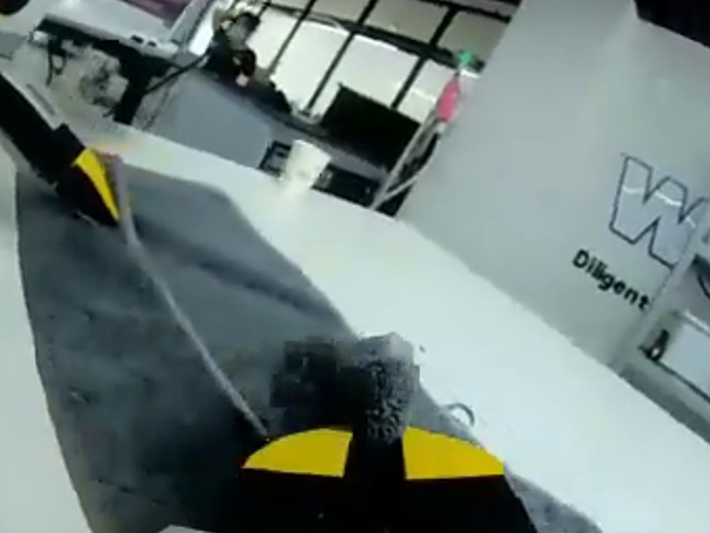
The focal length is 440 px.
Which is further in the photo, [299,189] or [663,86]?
[663,86]

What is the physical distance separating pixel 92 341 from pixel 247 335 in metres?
0.109

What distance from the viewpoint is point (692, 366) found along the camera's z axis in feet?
5.298

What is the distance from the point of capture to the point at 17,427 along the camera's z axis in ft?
0.411

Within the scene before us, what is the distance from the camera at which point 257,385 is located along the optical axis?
0.237 meters

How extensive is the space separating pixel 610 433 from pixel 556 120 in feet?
7.956

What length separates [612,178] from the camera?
2255 mm

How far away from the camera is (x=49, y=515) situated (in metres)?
0.105

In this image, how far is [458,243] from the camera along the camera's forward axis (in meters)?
2.740

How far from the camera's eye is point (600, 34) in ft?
7.230

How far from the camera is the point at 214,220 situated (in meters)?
0.408

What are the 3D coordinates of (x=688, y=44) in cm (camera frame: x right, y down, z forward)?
(207.7, -131.9, 190.6)

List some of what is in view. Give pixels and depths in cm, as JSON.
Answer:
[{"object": "towel", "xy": [117, 335], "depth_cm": 20.1}, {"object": "white cup", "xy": [301, 161], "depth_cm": 72.7}]

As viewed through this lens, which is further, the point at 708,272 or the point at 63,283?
the point at 708,272

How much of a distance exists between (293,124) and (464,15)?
2266 mm

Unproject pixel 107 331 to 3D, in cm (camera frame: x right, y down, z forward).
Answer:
(-12.5, 3.5, 19.8)

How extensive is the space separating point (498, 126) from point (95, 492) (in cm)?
284.1

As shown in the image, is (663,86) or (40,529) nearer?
(40,529)
